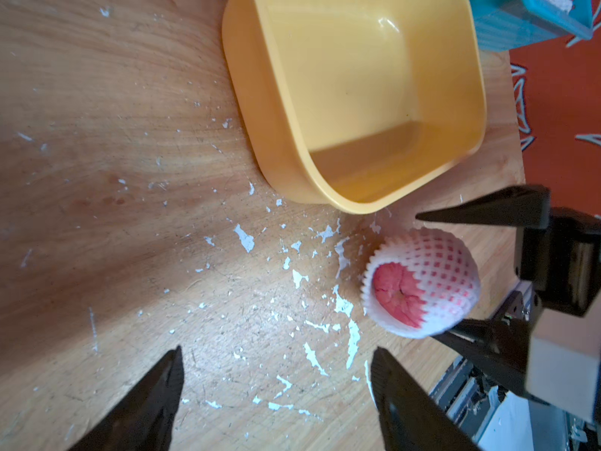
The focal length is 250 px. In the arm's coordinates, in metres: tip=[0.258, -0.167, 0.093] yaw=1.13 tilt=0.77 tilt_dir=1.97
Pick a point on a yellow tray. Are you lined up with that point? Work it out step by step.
Yellow tray: pixel (357, 79)
Going straight down, the gripper lands at: (211, 312)
Offset right in the picture: about 0.133 m
Offset up in the picture: about 0.183 m
Picture right, in the arm's axes = (cos(yaw), sin(yaw)) = (cos(1.13), sin(1.13)) = (0.427, 0.904)
Picture up, in the arm's axes = (-sin(yaw), cos(yaw)) = (-0.904, 0.427)
Move = offset right * picture right + offset up * picture up = 0.133 * (0.427, 0.904) + 0.183 * (-0.904, 0.427) = (-0.109, 0.198) m
Target = tip + move = (0.258, -0.167) + (-0.109, 0.198) = (0.149, 0.031) m
Length of the move = sqrt((-0.109)^2 + 0.198^2) = 0.226 m
Lined up (within 0.02 m)? 0.226 >= 0.02, so no
